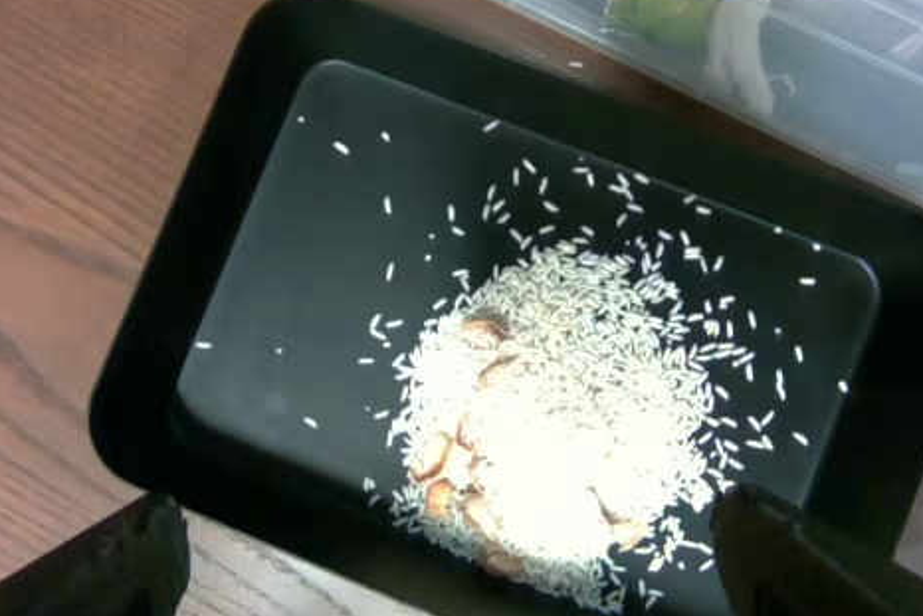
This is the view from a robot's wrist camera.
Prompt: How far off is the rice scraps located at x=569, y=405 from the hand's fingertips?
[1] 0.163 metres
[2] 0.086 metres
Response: [1]

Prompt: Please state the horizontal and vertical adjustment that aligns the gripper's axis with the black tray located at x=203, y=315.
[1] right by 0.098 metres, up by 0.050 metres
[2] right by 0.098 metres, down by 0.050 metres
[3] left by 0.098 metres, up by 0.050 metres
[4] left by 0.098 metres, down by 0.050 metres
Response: [4]

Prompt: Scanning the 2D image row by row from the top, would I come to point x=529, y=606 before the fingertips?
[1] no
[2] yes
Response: [1]

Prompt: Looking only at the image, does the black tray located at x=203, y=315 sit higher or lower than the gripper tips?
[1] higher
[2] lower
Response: [1]

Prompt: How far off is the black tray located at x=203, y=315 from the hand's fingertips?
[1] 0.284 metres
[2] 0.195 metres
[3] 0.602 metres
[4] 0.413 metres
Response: [2]

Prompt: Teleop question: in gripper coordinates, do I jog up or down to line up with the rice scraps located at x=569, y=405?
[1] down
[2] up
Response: [1]

